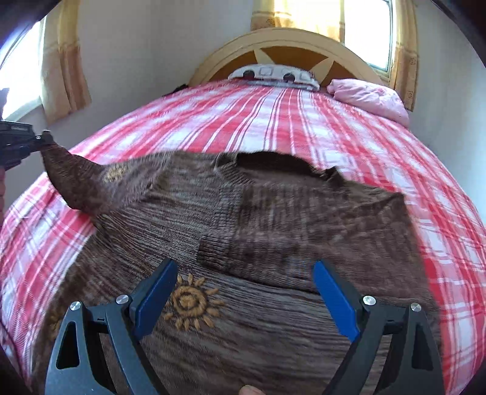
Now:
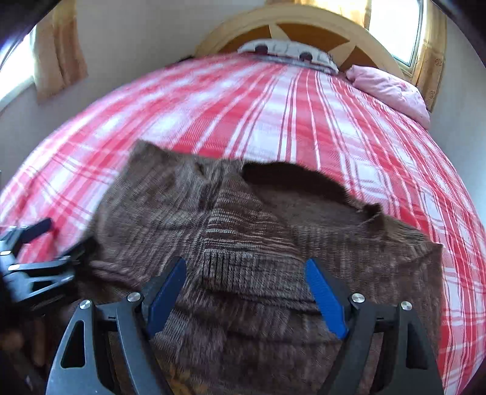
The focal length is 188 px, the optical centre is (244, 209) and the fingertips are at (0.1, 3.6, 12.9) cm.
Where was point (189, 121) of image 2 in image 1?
[194, 134]
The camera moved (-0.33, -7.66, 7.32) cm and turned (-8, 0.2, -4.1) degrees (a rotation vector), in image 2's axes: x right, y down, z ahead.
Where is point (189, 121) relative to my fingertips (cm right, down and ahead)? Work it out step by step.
Same point in image 1: (194, 134)
Lens distortion: large, but it mostly cancels out here
With the camera's turn undone = (194, 134) rotated by (8, -0.2, 4.1) degrees = (197, 98)
Shift in y = 98 - 121 = -23 px
Pixels from centre = 98 - 209 = -111 px
Depth = (focal length * move down - pixels from centre * move ahead) / shift = (188 * (-7.66) - (-111) * 7.32) / (-23) = (-1440.08 - (-812.52)) / (-23) = -627.56 / (-23) = 27.3 cm
Right of the camera ~ -9.1 cm
Down from the camera ~ -14.5 cm
Offset = (right, down, depth) - fingertips = (-9.1, -14.5, 27.3) - (0.1, 3.6, 12.9) = (-9.2, -18.1, 14.4) cm
Between the fingers? no
